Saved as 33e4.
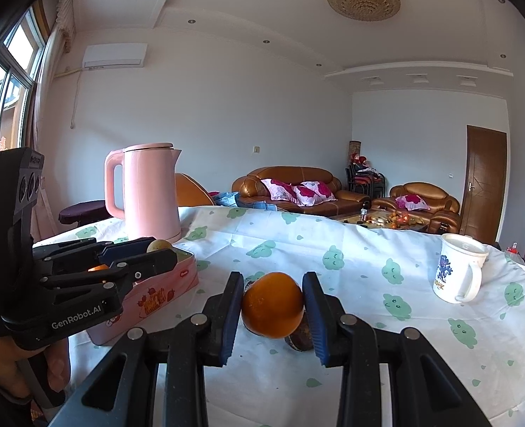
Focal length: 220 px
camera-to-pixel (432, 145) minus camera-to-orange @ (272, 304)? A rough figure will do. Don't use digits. Nine feet
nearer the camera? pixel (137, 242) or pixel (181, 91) Pixel (137, 242)
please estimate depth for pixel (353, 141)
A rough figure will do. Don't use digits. Fourteen feet
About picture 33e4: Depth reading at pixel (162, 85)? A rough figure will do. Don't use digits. Seven feet
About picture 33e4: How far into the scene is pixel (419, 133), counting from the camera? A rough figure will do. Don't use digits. Ten feet
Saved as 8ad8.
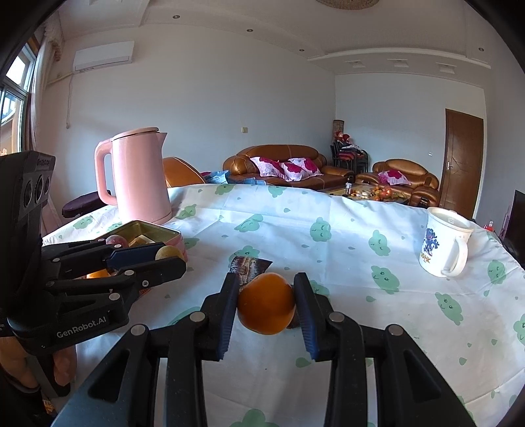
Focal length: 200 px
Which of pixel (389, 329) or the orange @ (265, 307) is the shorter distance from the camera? Pixel (389, 329)
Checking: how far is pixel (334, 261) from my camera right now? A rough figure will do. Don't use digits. One foot
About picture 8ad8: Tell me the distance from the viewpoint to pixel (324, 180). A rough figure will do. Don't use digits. Nine feet
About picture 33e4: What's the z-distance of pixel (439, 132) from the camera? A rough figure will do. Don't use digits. Nine feet
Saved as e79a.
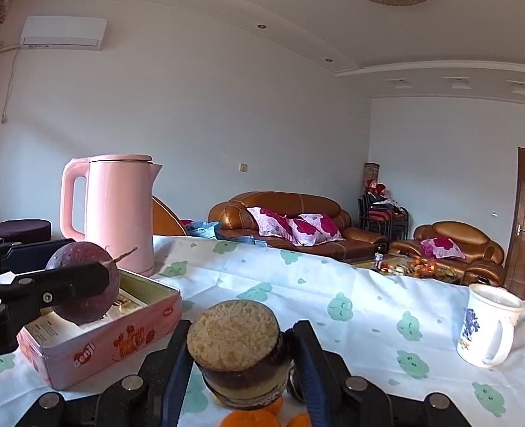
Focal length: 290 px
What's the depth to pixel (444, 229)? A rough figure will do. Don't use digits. Eleven feet
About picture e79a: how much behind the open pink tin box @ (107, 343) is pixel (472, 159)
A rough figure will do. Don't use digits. Ten feet
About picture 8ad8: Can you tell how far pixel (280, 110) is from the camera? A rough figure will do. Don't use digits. Ten feet
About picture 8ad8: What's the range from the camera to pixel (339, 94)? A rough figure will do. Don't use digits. Twelve feet
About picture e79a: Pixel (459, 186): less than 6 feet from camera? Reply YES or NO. NO
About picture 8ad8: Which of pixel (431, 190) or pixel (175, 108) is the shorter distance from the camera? Pixel (175, 108)
